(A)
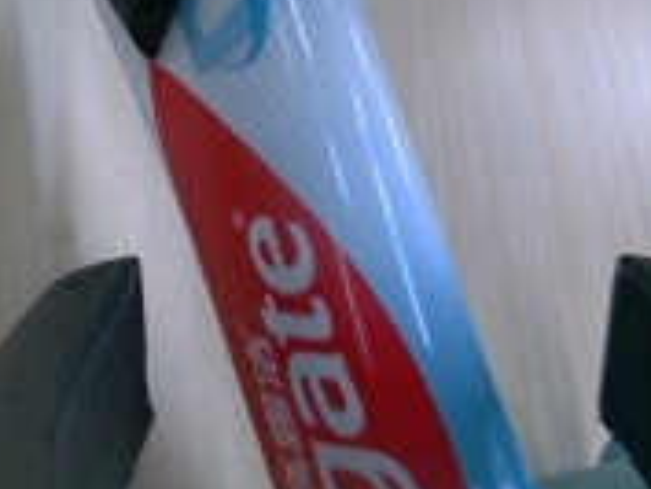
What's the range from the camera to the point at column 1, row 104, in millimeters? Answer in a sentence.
The camera is 170mm from the point at column 1, row 104.

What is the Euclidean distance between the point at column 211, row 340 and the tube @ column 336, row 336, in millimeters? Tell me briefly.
About 88mm apart.

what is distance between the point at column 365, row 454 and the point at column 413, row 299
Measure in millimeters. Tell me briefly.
Just about 21mm.

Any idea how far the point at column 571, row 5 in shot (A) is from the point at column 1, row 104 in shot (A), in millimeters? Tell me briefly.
Around 234mm, point to point.

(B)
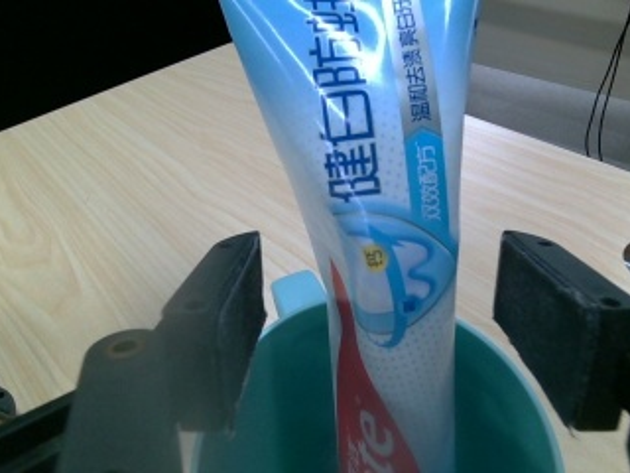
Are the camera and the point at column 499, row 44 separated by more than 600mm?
Yes.

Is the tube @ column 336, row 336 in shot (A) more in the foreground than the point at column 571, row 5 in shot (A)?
Yes.

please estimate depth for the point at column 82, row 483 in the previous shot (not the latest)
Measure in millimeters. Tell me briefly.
Roughly 74mm from the viewpoint.

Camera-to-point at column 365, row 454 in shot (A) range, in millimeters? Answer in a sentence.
I'd estimate 101mm.

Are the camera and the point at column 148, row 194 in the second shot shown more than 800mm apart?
No.

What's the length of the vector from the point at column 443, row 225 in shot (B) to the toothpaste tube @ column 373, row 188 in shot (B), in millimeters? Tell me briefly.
Just about 16mm.

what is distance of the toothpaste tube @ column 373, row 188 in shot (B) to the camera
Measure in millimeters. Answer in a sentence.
Its depth is about 84mm.

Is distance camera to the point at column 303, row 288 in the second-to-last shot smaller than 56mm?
No.

